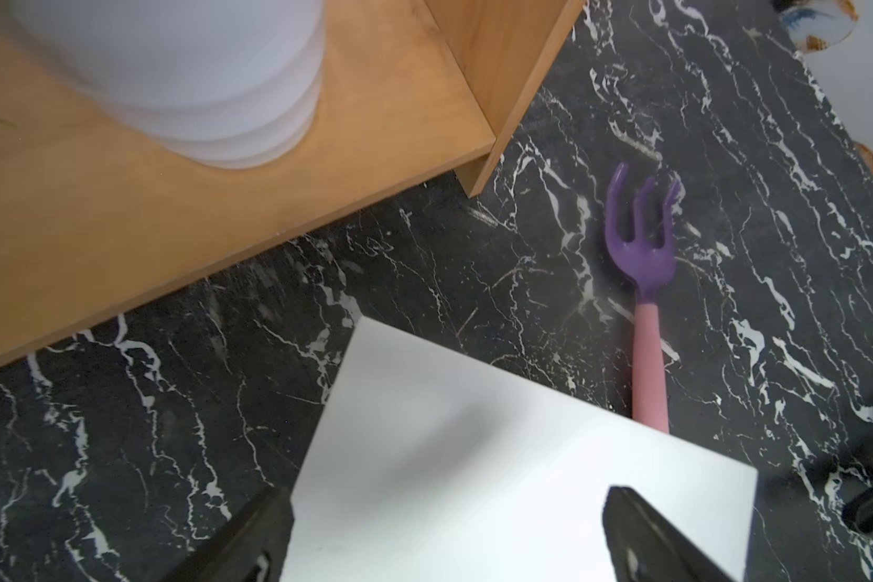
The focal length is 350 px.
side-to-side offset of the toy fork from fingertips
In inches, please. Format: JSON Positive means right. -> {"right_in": 6.8}
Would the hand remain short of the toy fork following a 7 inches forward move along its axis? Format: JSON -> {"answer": true}
